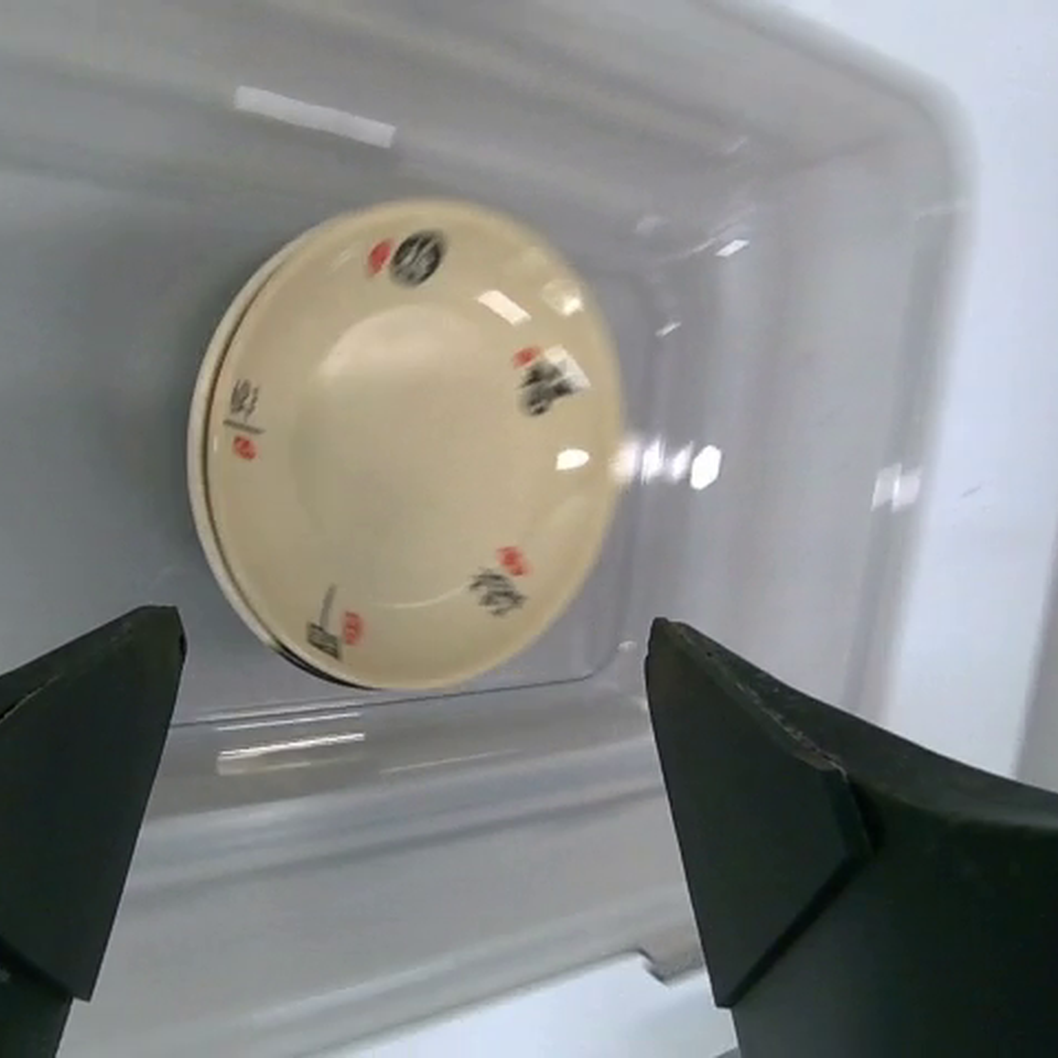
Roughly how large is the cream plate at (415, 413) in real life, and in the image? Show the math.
Physical size: about 14.9 cm
Edges: (414, 201), (414, 686)
Size in the image = 686 - 201 = 485 px
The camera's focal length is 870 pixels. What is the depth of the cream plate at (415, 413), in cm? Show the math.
Depth = focal length * physical size / size in the image = 870 * 14.9 / 485 = 26.7 cm
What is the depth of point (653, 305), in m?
0.366
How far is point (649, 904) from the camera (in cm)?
44.0
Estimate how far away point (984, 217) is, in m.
0.474
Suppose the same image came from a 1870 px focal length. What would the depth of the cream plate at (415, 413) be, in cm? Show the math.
Depth = focal length * physical size / size in the image = 1870 * 14.9 / 485 = 57.4 cm
